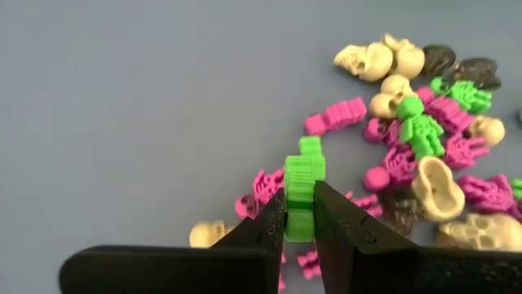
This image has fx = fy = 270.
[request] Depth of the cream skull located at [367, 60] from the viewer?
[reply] 0.159 m.
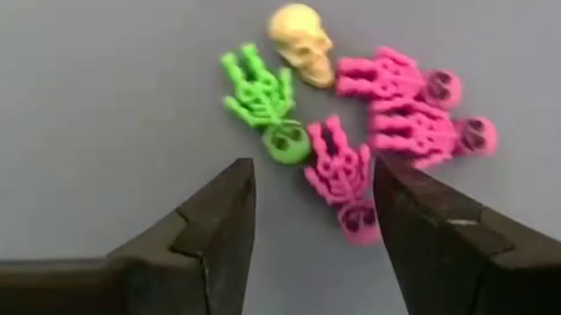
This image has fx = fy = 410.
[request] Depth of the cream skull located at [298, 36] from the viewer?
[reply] 0.112 m.
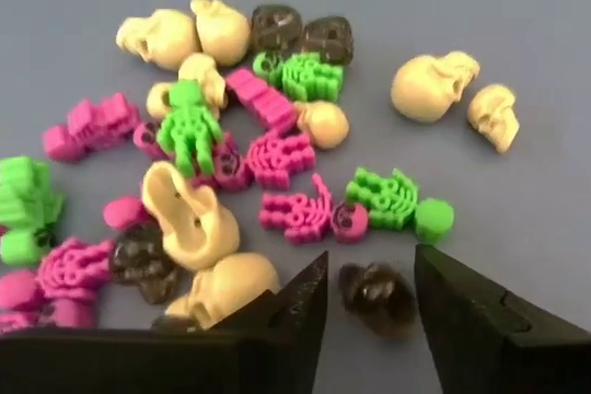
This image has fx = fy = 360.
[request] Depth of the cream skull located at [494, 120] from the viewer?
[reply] 0.121 m.
